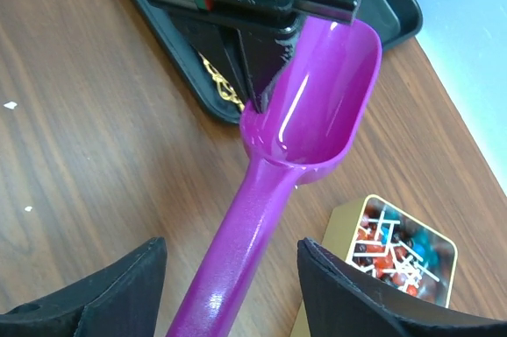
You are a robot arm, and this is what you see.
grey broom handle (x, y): Not found.
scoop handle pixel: (235, 276)
